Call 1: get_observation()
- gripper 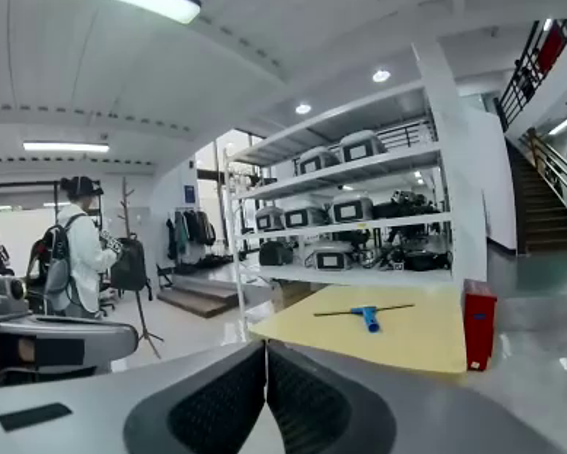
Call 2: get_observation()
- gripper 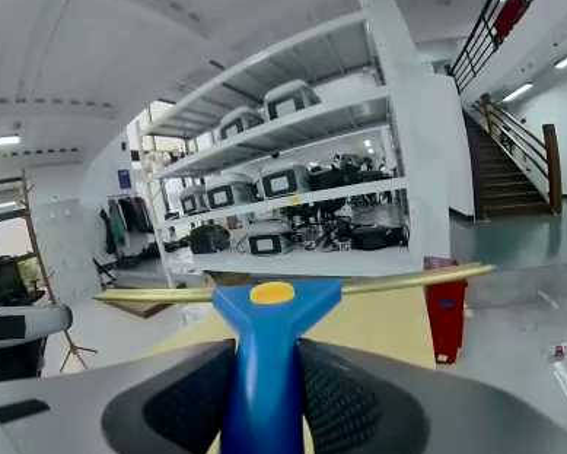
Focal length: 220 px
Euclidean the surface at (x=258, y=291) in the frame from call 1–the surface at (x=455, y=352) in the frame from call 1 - 104.8 inches.
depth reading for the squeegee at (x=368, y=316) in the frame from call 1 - 23.8 inches.
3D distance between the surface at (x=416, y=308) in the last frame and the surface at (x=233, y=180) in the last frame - 50.8 inches.
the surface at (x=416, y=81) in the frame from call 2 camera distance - 43.9 inches.
